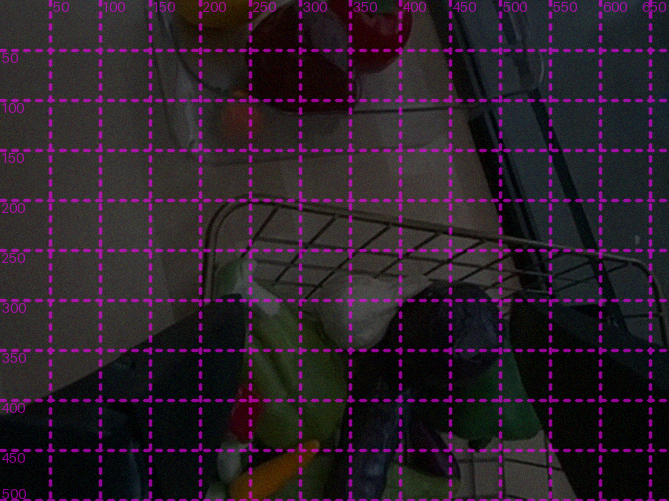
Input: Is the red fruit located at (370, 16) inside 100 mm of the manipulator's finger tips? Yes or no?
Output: no
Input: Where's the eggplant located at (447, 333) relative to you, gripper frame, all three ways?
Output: 55 mm to the right; 86 mm down; 130 mm forward
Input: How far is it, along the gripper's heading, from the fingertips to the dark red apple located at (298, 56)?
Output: about 224 mm
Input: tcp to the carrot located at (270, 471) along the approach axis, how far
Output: about 99 mm
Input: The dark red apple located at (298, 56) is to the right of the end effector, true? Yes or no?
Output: no
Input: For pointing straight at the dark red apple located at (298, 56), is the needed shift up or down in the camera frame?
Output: up
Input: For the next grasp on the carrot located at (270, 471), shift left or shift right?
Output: left
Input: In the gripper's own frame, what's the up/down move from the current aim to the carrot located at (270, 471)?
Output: 152 mm down
